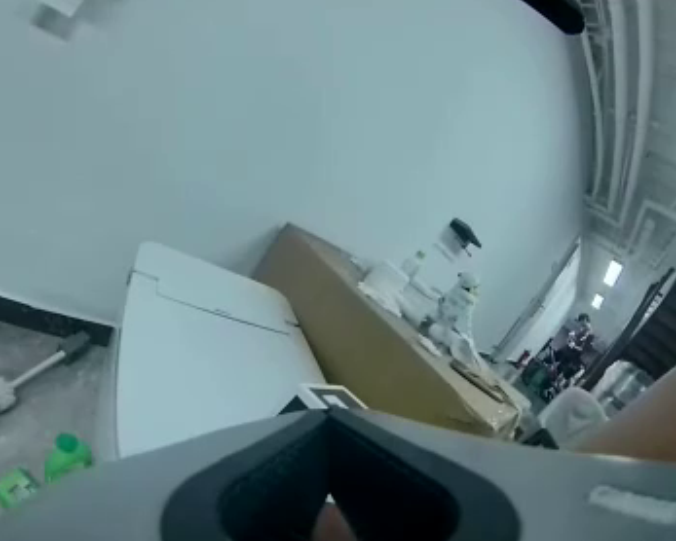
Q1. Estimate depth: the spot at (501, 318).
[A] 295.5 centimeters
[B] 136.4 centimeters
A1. A

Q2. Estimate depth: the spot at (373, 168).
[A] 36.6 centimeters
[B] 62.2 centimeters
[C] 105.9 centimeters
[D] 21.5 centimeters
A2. C

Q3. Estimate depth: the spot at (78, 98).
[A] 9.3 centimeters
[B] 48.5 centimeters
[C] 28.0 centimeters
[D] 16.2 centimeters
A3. B

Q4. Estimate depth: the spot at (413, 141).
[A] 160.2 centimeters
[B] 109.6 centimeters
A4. B

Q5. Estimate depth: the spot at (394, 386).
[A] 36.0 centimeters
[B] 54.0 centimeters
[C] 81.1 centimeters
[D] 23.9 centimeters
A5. B

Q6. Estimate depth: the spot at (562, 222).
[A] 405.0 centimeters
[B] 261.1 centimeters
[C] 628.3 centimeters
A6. B

